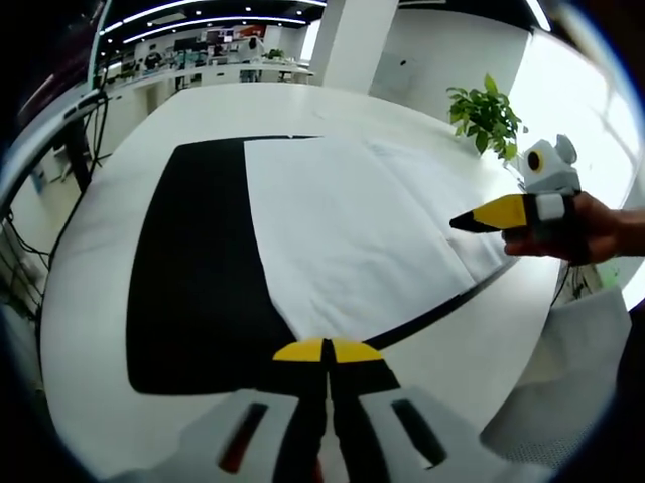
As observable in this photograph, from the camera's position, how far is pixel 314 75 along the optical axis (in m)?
2.232

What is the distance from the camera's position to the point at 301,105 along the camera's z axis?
0.483m

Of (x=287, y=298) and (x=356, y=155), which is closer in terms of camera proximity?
(x=287, y=298)

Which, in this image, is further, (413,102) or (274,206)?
(413,102)

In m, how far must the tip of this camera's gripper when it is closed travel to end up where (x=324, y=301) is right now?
0.030

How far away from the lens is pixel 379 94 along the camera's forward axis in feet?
9.118

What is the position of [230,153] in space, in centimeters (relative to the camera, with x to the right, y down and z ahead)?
(-12.6, -11.8, 24.6)

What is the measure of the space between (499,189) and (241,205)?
0.669 metres

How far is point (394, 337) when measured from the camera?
132 millimetres

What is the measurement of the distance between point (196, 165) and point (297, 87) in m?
0.761

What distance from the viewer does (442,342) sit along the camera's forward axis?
0.135 metres

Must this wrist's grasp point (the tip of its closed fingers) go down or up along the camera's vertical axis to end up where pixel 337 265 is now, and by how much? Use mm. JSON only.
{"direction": "up", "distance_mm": 41}

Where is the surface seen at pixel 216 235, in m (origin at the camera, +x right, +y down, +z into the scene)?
(-0.088, -0.005, 0.157)

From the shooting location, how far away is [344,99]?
67.6cm

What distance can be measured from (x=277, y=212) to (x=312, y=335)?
0.111 m

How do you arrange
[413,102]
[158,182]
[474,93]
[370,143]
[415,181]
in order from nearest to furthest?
[158,182]
[415,181]
[370,143]
[474,93]
[413,102]

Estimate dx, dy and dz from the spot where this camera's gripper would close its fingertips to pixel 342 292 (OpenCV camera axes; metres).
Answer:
(0.009, -0.023, 0.030)

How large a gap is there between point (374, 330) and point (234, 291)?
9.8 cm

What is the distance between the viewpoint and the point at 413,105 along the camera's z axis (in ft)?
7.749

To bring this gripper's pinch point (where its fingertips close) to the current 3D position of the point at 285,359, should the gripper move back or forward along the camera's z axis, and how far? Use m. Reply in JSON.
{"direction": "back", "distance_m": 0.035}

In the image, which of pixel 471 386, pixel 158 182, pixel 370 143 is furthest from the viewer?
pixel 370 143

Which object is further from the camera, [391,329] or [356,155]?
[356,155]

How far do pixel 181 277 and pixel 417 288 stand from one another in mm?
182

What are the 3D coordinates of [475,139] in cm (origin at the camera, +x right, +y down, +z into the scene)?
(61.6, -42.0, 63.1)

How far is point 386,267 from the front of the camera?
0.167m

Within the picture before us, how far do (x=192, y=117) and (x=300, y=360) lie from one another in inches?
19.62

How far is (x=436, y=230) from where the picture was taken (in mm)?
211
